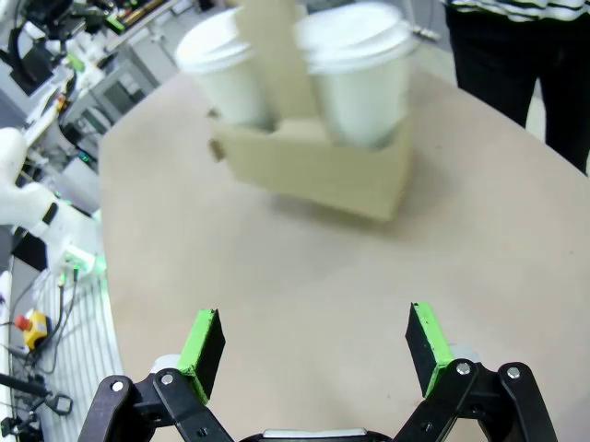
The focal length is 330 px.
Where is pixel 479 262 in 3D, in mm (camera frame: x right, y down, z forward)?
(179, 32, 289)

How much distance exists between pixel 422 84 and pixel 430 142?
0.122 m

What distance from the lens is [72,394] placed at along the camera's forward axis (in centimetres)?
57.8

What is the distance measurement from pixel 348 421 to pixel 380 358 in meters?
0.065

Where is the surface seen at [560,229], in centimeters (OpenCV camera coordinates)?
(27.0, -0.1, 26.6)

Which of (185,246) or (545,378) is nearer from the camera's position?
(545,378)

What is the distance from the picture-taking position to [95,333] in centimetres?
63.5

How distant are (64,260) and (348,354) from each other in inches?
28.72

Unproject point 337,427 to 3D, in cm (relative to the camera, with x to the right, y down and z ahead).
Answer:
(3.9, 17.8, 26.4)

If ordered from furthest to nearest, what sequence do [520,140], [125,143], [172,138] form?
[125,143] → [172,138] → [520,140]

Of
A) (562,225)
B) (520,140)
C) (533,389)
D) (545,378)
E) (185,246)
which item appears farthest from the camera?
(185,246)

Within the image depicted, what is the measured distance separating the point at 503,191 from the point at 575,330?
0.166 meters

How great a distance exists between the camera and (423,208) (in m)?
0.342

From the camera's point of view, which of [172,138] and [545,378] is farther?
[172,138]

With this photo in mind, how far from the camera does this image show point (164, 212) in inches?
20.02

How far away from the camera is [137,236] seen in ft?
1.662

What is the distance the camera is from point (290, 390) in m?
0.299

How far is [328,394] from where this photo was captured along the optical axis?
0.285 meters

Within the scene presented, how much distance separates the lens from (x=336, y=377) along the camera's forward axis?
29.0 cm

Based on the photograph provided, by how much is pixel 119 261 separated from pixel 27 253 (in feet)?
6.503

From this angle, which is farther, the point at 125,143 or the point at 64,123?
the point at 64,123

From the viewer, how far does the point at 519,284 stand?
0.262m

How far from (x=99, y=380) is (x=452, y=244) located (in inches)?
27.34
